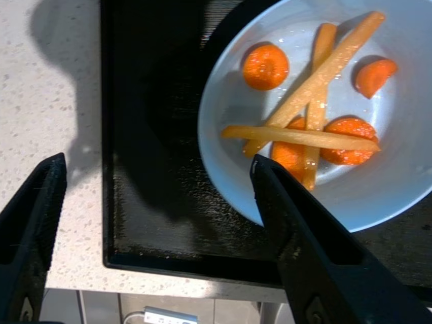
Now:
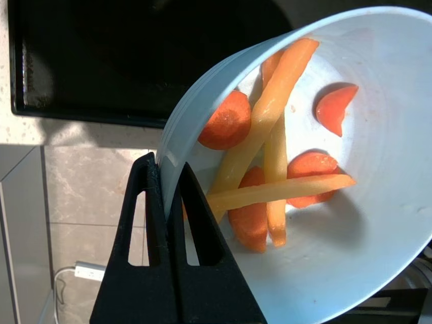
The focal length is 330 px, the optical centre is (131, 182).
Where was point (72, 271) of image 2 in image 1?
[141, 316]
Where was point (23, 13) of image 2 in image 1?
[124, 179]
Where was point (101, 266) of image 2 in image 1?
[171, 312]
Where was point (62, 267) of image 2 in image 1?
[131, 312]
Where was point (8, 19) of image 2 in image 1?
[110, 188]
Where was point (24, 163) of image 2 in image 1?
hidden
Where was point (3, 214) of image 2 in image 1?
hidden
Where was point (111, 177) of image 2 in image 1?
hidden
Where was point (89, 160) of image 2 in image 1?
hidden
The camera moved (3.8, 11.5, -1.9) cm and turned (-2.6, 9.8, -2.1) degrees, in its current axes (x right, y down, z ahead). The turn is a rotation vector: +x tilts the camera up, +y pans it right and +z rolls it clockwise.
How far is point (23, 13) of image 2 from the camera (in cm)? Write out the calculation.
In image 1: (124, 179)
Lens distortion: small
Without the rotation = (124, 179) rotated by (2.6, -9.8, 2.1) degrees = (67, 162)
Shift in y = 162 - 13 = 149 px
Pixels from centre = 162 - 182 = -20 px
Depth = (focal length * move down - pixels from centre * move ahead) / shift = (330 * 11.5 - (-20) * (-1.9)) / 149 = (3795 - 38) / 149 = 3757 / 149 = 25.2 cm
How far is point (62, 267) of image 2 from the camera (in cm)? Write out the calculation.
In image 1: (131, 312)
Lens distortion: small
Without the rotation = (131, 312) rotated by (2.6, -9.8, 2.1) degrees = (70, 296)
Shift in y = 296 - 267 = 29 px
Pixels from centre = 296 - 182 = 114 px
Depth = (focal length * move down - pixels from centre * move ahead) / shift = (330 * 11.5 - 114 * (-1.9)) / 29 = (3795 - (-216.6)) / 29 = 4011.6 / 29 = 138.3 cm
